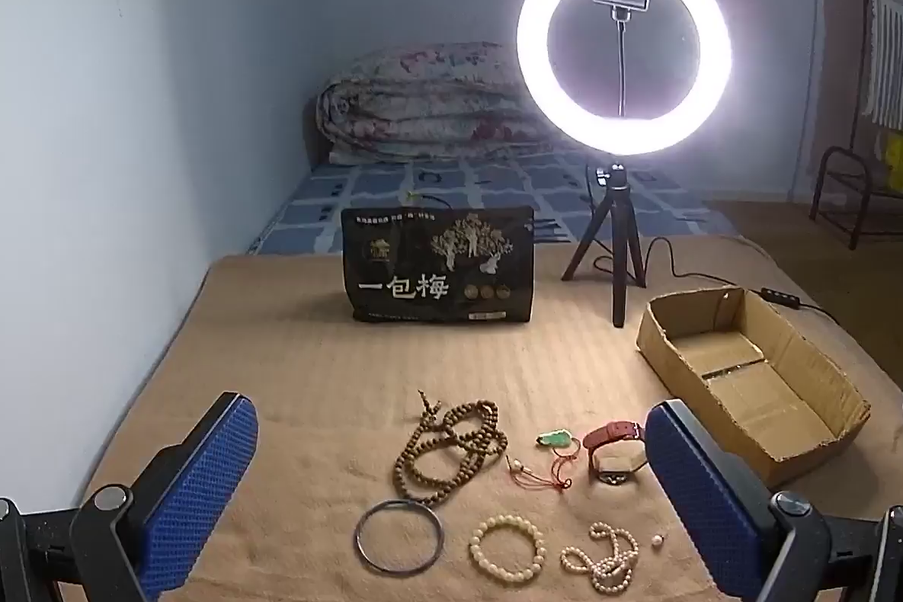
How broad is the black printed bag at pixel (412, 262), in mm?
About 140mm.
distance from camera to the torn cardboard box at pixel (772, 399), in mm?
About 417mm.
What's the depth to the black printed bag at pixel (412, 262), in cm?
About 57.4cm.
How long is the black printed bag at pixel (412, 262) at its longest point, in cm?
About 23.2cm.
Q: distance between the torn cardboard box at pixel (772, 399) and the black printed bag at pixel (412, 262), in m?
About 0.460m.
